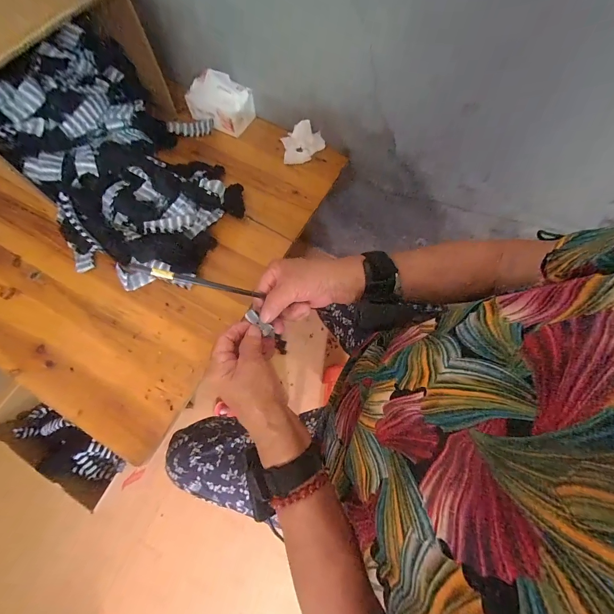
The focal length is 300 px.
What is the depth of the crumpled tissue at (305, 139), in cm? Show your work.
Opposite edges: (283, 162), (319, 132)
Real size: about 10.9 cm
Size in pixels = sqrt((319 - 283)^2 + (162 - 132)^2) = 47 px
Depth = focal length * real size / size in pixels = 300 * 10.9 / 47 = 69.6 cm
